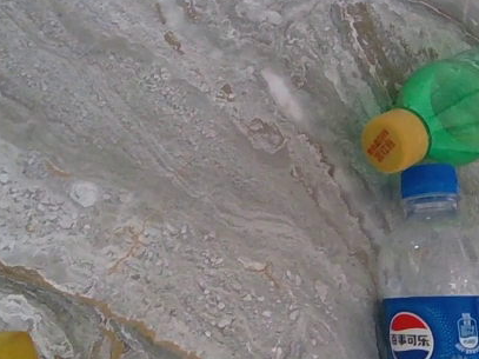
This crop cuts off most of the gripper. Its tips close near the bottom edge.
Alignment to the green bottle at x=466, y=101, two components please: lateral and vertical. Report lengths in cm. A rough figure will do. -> 10 centimetres right / 1 centimetre up
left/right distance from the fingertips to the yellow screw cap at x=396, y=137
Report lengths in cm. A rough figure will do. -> 6 centimetres right
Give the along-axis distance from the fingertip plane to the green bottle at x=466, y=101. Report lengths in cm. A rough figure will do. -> 17 centimetres
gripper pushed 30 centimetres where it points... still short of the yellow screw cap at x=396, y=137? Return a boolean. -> False
